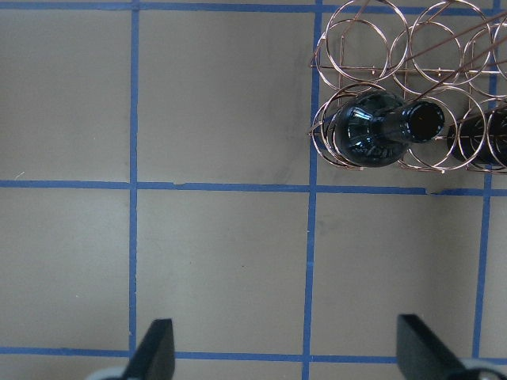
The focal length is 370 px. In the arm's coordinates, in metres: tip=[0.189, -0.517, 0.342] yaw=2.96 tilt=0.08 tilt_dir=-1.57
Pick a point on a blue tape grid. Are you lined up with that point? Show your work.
Blue tape grid: at (214, 355)
Spot straight below the gripper: (268, 229)
Error right in the picture ≈ -0.079 m
Error up in the picture ≈ -0.179 m
Picture right, in the arm's axes = (cos(yaw), sin(yaw)) = (cos(2.96), sin(2.96)) = (-0.984, 0.181)
Picture up, in the arm's axes = (-sin(yaw), cos(yaw)) = (-0.181, -0.984)
Move = error right · picture right + error up · picture up = -0.079 · (-0.984, 0.181) + (-0.179) · (-0.181, -0.984) = (0.110, 0.162) m
Target = tip + move = (0.189, -0.517) + (0.110, 0.162) = (0.299, -0.355) m
Distance to move = √(0.110² + 0.162²) = 0.196 m
Lined up (within 0.02 m)? 0.196 ≥ 0.02, so no
